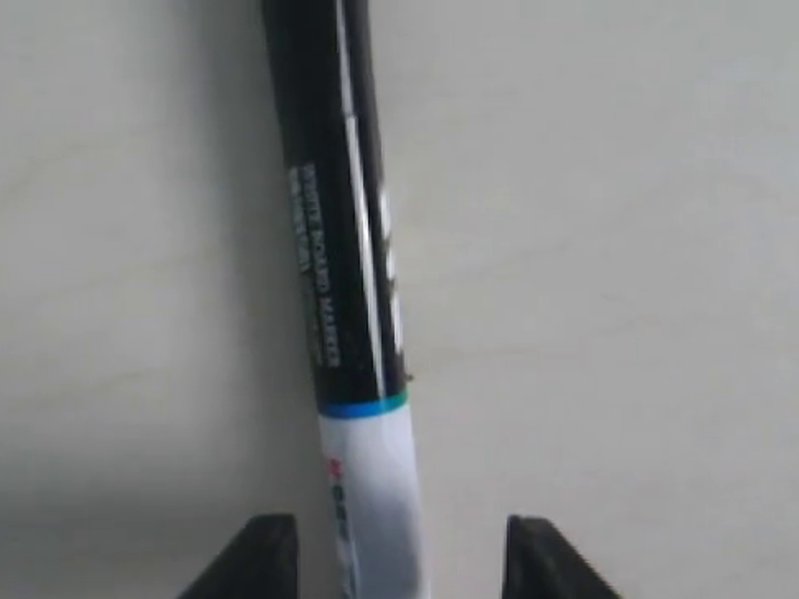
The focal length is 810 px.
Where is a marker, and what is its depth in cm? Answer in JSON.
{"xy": [317, 37], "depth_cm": 10.5}
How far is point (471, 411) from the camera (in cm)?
13.7
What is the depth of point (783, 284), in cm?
13.3
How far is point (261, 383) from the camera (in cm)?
13.5
